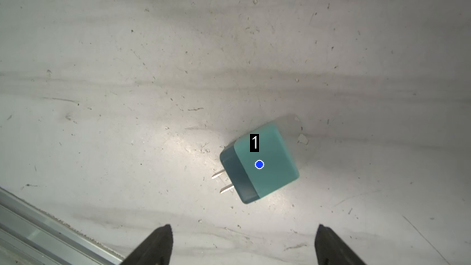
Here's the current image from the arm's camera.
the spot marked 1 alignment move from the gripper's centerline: 9 mm to the right, 12 mm up
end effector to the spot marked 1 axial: 42 mm
